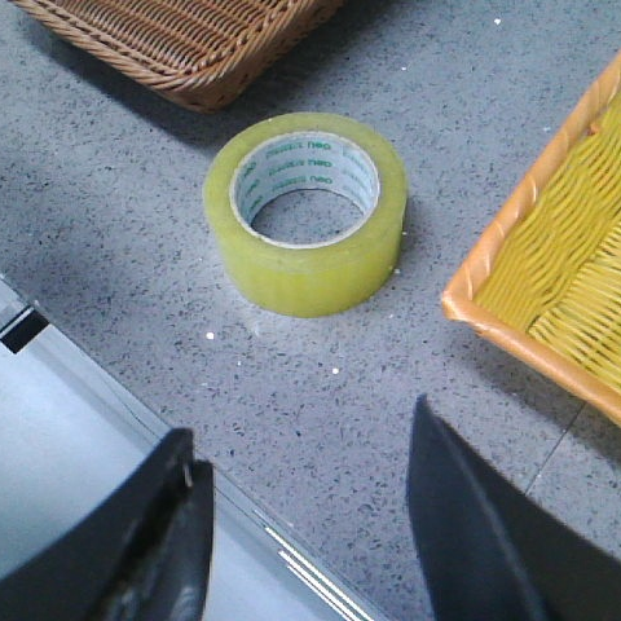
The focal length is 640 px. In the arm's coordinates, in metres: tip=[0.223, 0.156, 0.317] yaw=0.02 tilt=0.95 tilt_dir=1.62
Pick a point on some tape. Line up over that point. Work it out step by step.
Tape: at (285, 154)
Where the gripper would land: below the image
Error right in the image ≈ -0.016 m
Error up in the image ≈ 0.242 m
Image right, in the arm's axes = (cos(yaw), sin(yaw)) = (cos(0.02), sin(0.02)) = (1.000, 0.020)
Image up, in the arm's axes = (-sin(yaw), cos(yaw)) = (-0.020, 1.000)
Move = error right × image right + error up × image up = -0.016 × (1.000, 0.020) + 0.242 × (-0.020, 1.000) = (-0.021, 0.242) m
New position = tip + move = (0.223, 0.156) + (-0.021, 0.242) = (0.202, 0.398) m
Distance to move = √((-0.021)² + 0.242²) = 0.243 m
Lined up already (within 0.02 m)? 0.243 ≥ 0.02, so no
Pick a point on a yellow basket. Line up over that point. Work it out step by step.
Yellow basket: at (586, 278)
Where the gripper would land: below the image
Error right in the image ≈ 0.145 m
Error up in the image ≈ 0.163 m
Image right, in the arm's axes = (cos(yaw), sin(yaw)) = (cos(0.02), sin(0.02)) = (1.000, 0.020)
Image up, in the arm's axes = (-sin(yaw), cos(yaw)) = (-0.020, 1.000)
Move = error right × image right + error up × image up = 0.145 × (1.000, 0.020) + 0.163 × (-0.020, 1.000) = (0.142, 0.166) m
New position = tip + move = (0.223, 0.156) + (0.142, 0.166) = (0.365, 0.322) m
Distance to move = √(0.142² + 0.166²) = 0.218 m
Lined up already (within 0.02 m)? 0.218 ≥ 0.02, so no
